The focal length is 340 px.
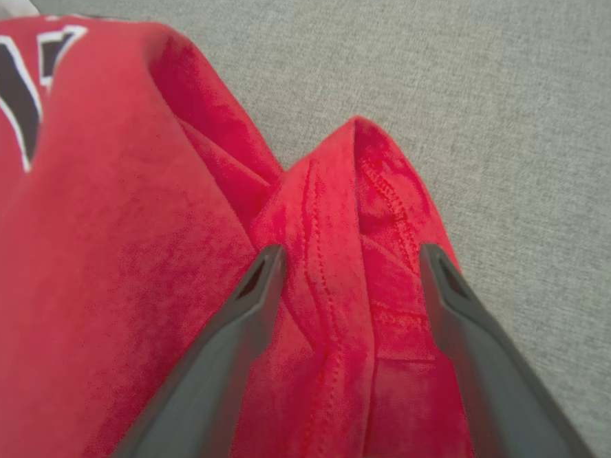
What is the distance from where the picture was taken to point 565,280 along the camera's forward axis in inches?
4.44

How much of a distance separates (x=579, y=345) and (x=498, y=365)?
2.74 inches

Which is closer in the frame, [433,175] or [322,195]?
[322,195]

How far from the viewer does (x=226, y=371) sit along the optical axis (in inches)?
2.79

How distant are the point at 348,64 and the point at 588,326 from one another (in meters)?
0.146

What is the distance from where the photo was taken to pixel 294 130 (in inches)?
6.04

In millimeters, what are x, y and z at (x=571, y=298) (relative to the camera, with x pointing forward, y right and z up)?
(111, 94, -25)

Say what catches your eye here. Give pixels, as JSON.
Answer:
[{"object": "garment", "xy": [104, 255]}]

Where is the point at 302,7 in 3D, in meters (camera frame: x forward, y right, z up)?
(0.179, -0.001, 0.118)

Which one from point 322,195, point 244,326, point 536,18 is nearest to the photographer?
point 244,326

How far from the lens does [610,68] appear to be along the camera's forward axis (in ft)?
0.442

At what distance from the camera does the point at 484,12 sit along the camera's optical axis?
157 millimetres

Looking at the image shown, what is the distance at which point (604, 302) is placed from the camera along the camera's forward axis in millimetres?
108

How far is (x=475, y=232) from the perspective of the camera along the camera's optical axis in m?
0.124

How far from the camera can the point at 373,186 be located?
122mm

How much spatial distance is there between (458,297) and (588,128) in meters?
0.109

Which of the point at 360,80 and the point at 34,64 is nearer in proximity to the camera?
the point at 34,64

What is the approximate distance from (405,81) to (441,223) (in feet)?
0.239
